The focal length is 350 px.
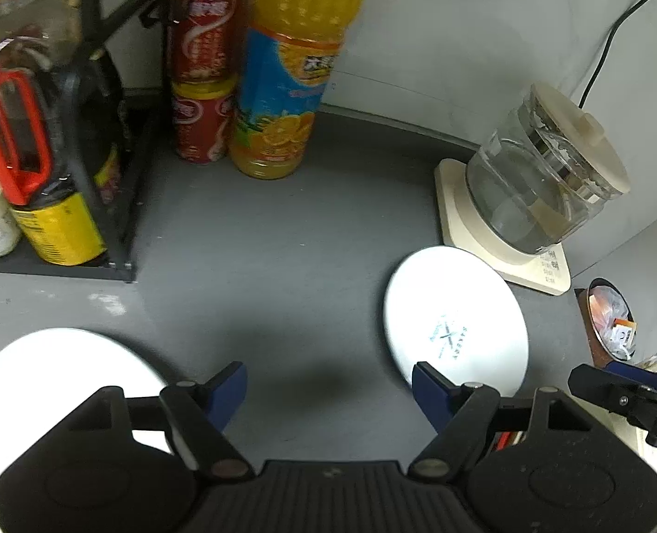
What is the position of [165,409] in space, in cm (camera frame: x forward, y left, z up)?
(8.1, 4.5, -3.8)

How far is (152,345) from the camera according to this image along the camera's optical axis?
24.7 centimetres

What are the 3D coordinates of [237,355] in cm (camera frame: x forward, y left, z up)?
(26.5, 7.4, -7.1)

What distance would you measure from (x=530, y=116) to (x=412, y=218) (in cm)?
18.0

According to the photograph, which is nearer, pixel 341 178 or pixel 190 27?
pixel 190 27

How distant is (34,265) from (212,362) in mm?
186

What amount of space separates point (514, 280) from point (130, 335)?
16.25 inches

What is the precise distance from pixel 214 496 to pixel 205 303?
24.4cm

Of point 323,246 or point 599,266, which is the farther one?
point 599,266

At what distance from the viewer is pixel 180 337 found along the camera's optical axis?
0.843ft

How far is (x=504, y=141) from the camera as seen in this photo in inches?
12.08

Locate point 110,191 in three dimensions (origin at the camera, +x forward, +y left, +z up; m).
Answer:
(0.216, 0.162, 0.058)

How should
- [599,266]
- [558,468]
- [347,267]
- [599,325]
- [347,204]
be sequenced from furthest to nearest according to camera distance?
[599,266] → [599,325] → [347,204] → [347,267] → [558,468]

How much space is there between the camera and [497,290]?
0.344 metres

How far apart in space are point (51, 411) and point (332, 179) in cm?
36.1

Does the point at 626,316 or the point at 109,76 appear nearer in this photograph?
the point at 109,76

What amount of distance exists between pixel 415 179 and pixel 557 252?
0.239 metres

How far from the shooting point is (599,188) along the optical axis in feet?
0.805

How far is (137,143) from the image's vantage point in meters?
0.255

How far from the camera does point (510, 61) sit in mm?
314

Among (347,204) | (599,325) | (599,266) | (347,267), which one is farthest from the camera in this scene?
(599,266)

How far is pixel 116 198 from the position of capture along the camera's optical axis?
224 millimetres

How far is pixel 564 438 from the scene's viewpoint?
58 mm
